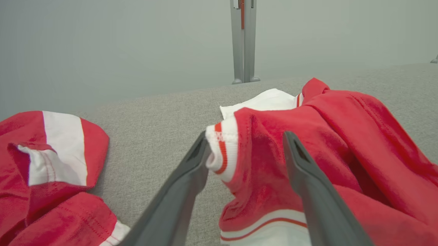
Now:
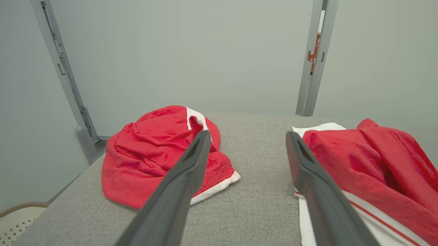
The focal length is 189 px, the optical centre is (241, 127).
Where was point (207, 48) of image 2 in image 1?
[92, 8]
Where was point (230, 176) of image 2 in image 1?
[109, 233]
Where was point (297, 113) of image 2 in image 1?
[236, 77]
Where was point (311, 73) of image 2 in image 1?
[242, 27]
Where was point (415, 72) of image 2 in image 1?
[353, 10]
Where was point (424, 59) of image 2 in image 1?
out of view
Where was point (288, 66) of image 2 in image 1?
[212, 20]
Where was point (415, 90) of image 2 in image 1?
[354, 30]
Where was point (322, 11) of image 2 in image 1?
out of view
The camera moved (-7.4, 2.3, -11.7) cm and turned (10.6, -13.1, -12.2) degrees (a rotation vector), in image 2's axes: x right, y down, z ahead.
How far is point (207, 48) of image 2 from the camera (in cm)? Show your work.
Same point in image 1: (92, 8)
Lens distortion: too large to triangulate
Depth by eye ~ 70.5 cm
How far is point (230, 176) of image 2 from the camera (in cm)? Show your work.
Same point in image 1: (109, 233)
Lens distortion: too large to triangulate
Depth by eye ~ 27.1 cm
